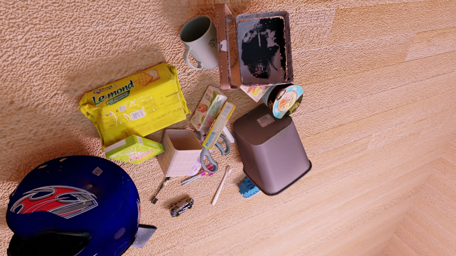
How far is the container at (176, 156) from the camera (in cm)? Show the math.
Opposite edges: (180, 129), (180, 176)
True size parallel to the image plane ~ 13.3 cm
Size in the image = 176 - 129 = 47 px
Focal length ~ 330 px
Distance = focal length * true size / size in the image = 330 * 13.3 / 47 = 93.4 cm
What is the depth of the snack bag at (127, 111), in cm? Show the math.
Opposite edges: (78, 109), (176, 70)
True size parallel to the image plane ~ 25.6 cm
Size in the image = sqrt((176 - 78)**2 + (109 - 70)**2) = 105 px
Distance = focal length * true size / size in the image = 330 * 25.6 / 105 = 80.5 cm
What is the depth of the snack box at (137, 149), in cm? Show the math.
Opposite edges: (104, 151), (163, 148)
True size parallel to the image plane ~ 15.1 cm
Size in the image = sqrt((163 - 104)**2 + (151 - 148)**2) = 59 px
Distance = focal length * true size / size in the image = 330 * 15.1 / 59 = 84.5 cm
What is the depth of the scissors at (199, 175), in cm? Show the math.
Opposite edges: (181, 185), (213, 165)
True size parallel to the image plane ~ 12.5 cm
Size in the image = sqrt((213 - 181)**2 + (185 - 165)**2) = 38 px
Distance = focal length * true size / size in the image = 330 * 12.5 / 38 = 108.6 cm
